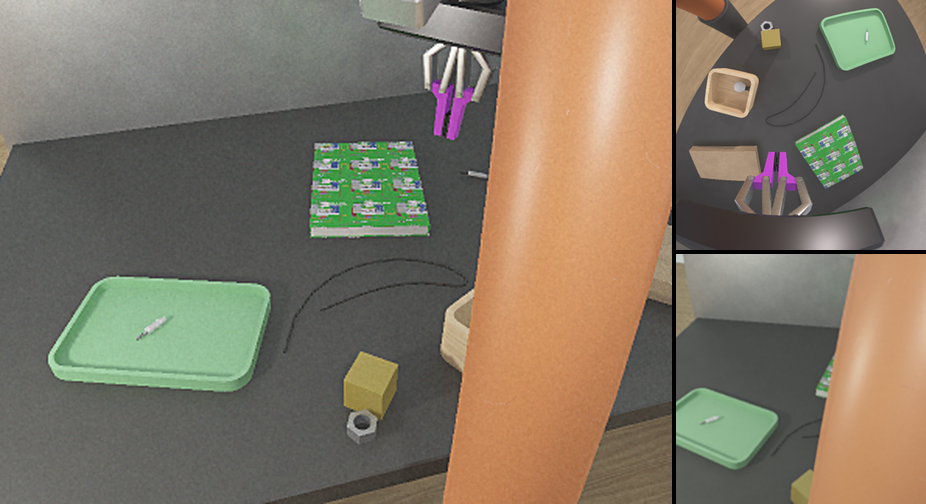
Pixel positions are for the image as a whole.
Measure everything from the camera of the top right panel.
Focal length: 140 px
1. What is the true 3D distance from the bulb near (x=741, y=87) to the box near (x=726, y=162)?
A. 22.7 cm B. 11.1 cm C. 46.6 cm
A
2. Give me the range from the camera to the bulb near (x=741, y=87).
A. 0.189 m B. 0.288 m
B
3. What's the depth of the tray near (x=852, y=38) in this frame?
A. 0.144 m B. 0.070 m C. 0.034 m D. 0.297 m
D
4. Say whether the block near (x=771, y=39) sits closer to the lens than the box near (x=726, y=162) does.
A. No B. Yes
B
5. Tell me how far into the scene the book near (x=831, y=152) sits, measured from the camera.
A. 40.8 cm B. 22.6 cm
A
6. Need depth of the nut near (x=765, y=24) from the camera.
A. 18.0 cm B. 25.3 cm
B
